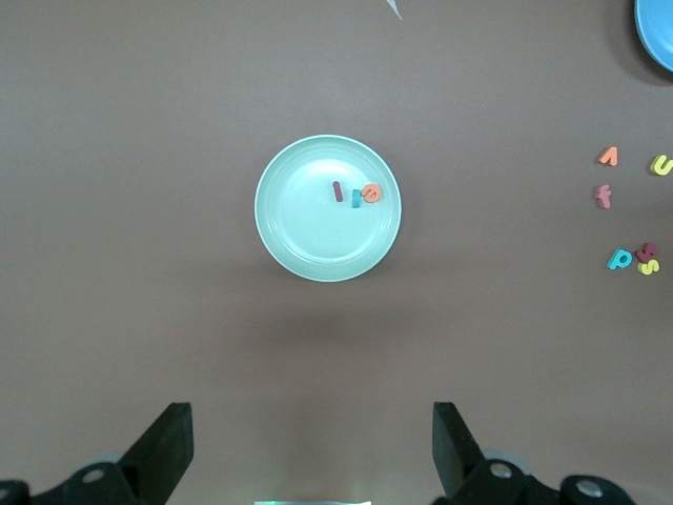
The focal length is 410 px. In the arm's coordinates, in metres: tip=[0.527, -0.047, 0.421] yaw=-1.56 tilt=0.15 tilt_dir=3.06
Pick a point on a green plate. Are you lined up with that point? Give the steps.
Green plate: at (326, 239)
Spot straight below the gripper: (336, 230)
Gap right in the image ≈ -0.014 m
Gap up in the image ≈ -0.012 m
Image right, in the arm's axes = (cos(yaw), sin(yaw)) = (cos(-1.56), sin(-1.56)) = (0.011, -1.000)
Image up, in the arm's axes = (-sin(yaw), cos(yaw)) = (1.000, 0.011)
Move = gap right × image right + gap up × image up = -0.014 × (0.011, -1.000) + (-0.012) × (1.000, 0.011) = (-0.012, 0.014) m
Goal = tip + move = (0.527, -0.047) + (-0.012, 0.014) = (0.515, -0.033) m
Distance to move = √((-0.012)² + 0.014²) = 0.018 m
Lined up (within 0.02 m)? 0.018 < 0.02, so yes
